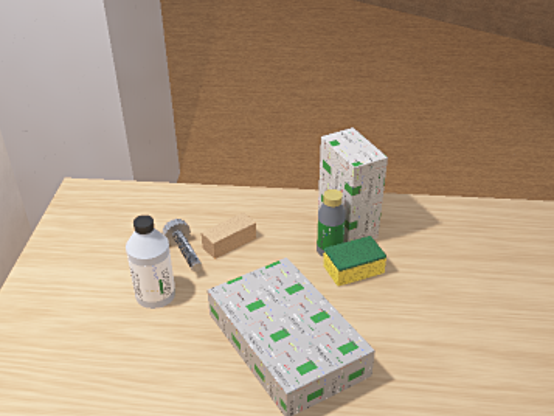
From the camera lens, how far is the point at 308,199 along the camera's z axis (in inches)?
50.32

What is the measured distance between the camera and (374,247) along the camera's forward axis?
43.60 inches

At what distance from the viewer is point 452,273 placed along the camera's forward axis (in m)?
1.115

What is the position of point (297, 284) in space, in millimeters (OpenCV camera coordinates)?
(30, 115, 1016)

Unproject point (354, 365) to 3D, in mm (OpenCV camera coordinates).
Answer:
(104, 211, 908)

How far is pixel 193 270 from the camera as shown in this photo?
109.4 cm

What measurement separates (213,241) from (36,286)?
11.85 inches

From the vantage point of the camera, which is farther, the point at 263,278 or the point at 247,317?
the point at 263,278

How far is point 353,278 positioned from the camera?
3.584 feet

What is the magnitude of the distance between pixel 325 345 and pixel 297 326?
0.050m

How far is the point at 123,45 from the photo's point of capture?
1974mm

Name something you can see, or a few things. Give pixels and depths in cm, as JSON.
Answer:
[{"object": "sponge", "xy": [354, 261], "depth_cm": 108.1}, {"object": "box", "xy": [290, 336], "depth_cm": 93.5}, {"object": "bottle", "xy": [149, 264], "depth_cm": 99.7}]

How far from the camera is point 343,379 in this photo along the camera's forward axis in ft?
2.994

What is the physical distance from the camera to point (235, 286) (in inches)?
39.90

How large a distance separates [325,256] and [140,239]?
0.306 meters

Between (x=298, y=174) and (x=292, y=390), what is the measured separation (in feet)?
6.391
